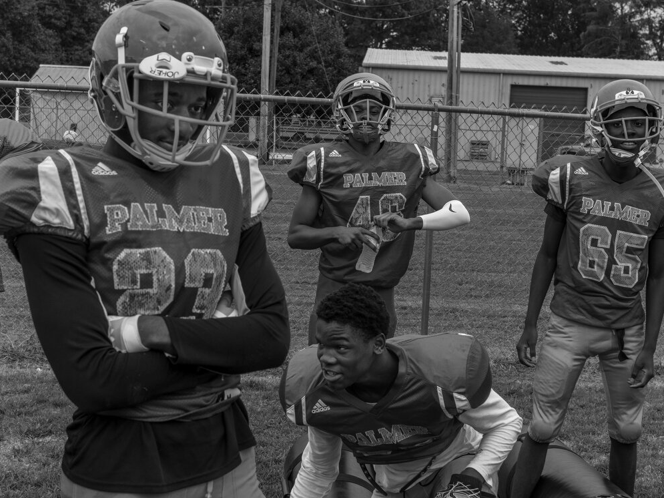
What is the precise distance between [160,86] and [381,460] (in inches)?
82.5

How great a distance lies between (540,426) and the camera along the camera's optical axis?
15.0 ft

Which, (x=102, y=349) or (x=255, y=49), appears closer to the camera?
(x=102, y=349)

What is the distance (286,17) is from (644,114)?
32.1 meters

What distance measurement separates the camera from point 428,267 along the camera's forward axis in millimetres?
6440

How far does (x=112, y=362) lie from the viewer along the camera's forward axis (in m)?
2.14

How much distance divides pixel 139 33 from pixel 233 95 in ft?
0.93

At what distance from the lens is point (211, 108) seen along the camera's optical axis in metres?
2.35

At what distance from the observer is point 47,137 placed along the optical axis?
17430 mm

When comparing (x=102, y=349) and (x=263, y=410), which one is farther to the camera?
(x=263, y=410)

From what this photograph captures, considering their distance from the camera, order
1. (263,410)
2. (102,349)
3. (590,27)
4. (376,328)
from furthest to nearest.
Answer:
(590,27)
(263,410)
(376,328)
(102,349)

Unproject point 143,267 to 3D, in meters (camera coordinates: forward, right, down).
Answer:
(2.25, -0.45, 0.04)

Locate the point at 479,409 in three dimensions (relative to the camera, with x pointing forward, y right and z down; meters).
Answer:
(3.58, 0.56, 0.61)

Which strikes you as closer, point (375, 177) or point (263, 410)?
point (375, 177)

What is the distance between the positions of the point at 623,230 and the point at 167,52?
127 inches

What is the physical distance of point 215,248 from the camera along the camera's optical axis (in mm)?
2342

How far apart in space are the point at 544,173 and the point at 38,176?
3376 millimetres

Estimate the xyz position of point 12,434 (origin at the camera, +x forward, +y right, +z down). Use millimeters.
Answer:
(5689, -1921, 1118)

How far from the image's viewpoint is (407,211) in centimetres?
538

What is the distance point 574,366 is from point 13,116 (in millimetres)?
12394

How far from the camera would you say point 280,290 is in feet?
8.15

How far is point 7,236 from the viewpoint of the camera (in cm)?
223

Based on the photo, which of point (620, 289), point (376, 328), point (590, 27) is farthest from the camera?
point (590, 27)
